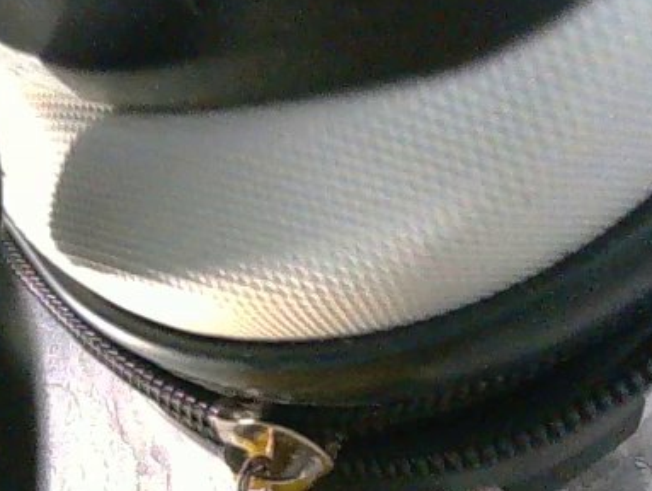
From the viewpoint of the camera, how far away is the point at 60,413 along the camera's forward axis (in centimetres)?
23.8

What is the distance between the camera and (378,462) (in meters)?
0.086

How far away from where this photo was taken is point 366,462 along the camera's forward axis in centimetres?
8.6

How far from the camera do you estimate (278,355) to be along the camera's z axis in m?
0.074
